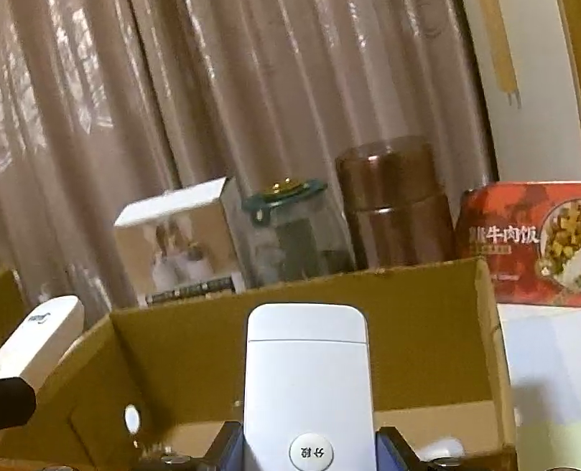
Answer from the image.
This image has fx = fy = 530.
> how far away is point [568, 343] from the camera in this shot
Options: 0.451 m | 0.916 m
0.451 m
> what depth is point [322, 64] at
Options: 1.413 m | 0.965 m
1.413 m
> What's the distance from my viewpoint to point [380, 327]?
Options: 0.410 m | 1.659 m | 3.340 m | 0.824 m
0.410 m
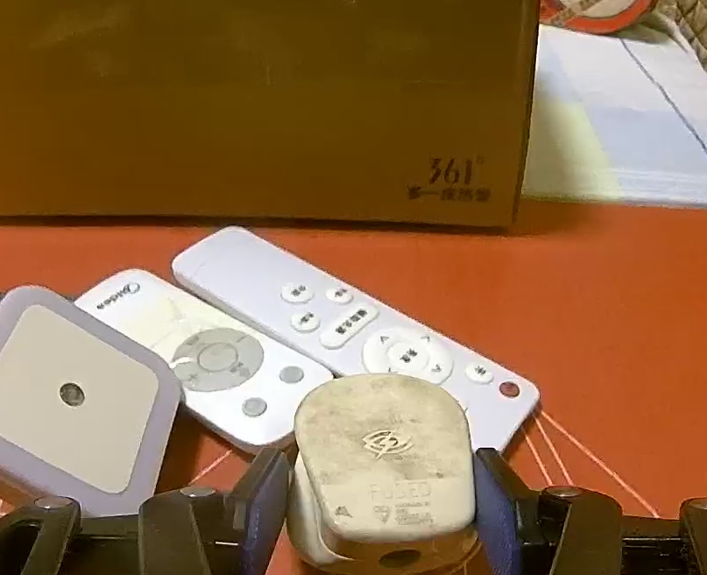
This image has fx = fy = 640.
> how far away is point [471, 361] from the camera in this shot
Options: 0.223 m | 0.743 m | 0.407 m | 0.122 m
0.223 m
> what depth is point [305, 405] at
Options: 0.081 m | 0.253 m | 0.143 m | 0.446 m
0.143 m
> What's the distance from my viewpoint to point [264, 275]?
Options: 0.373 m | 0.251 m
0.251 m
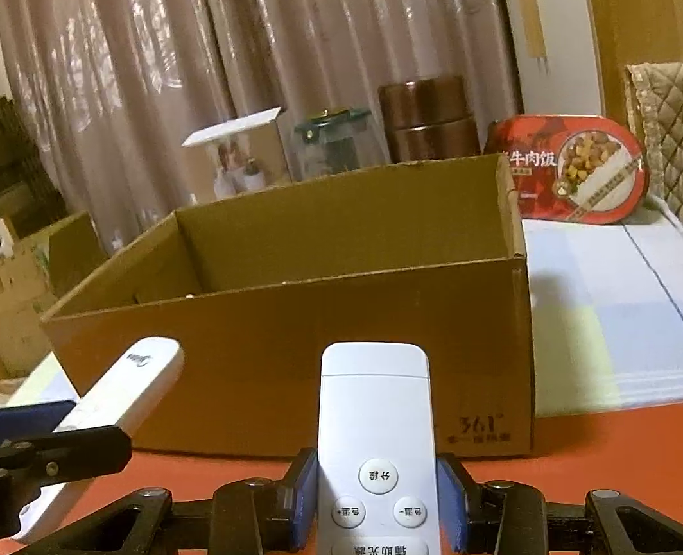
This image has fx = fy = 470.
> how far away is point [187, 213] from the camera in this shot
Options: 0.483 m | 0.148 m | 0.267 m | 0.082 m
0.483 m
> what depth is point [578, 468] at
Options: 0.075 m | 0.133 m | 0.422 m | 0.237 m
0.237 m
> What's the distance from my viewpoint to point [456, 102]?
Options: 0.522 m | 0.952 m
0.522 m
